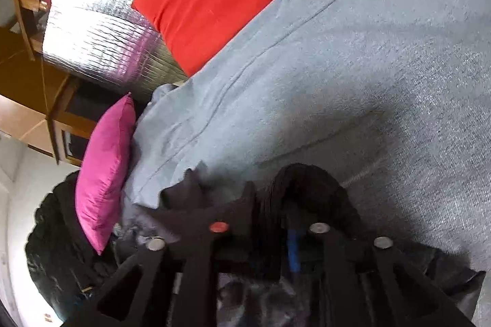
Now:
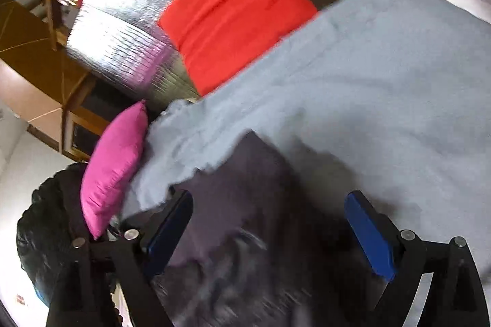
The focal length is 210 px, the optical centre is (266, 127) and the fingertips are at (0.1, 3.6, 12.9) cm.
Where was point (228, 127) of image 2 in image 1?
[221, 108]
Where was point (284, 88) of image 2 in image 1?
[285, 48]
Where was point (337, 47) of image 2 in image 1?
out of view
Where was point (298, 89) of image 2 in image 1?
[304, 47]
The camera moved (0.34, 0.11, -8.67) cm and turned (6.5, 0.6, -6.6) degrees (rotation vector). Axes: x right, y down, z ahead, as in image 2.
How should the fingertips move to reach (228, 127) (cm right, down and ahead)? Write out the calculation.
Match in image 1: (221, 108)
Lens distortion: small
Corrected for the turn = (221, 108) rotated by (-6.5, -0.6, 6.6) degrees = (220, 127)
Parallax in x = 220 - 228 = -8 px, too small to triangulate
Estimated depth ≈ 36.5 cm
Right of the camera = (x - centre x) · depth / focal length = (228 - 266) · 36.5 / 210 = -6.6 cm
Down from the camera = (y - centre y) · depth / focal length = (127 - 127) · 36.5 / 210 = 0.0 cm
Offset = (right, down, depth) - fingertips = (-6.6, 0.0, 36.5) - (0.1, 3.6, 12.9) = (-6.7, -3.6, 23.6) cm
If I closed now, would that point be between the fingertips? no
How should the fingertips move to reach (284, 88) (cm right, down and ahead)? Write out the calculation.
Match in image 1: (285, 48)
Lens distortion: too large to triangulate
Estimated depth ≈ 30.8 cm
Right of the camera ≈ 2.6 cm
Down from the camera ≈ -5.9 cm
Offset = (right, down, depth) - fingertips = (2.6, -5.9, 30.8) - (0.1, 3.6, 12.9) = (2.5, -9.5, 17.9) cm
If I closed now, would that point be between the fingertips? no
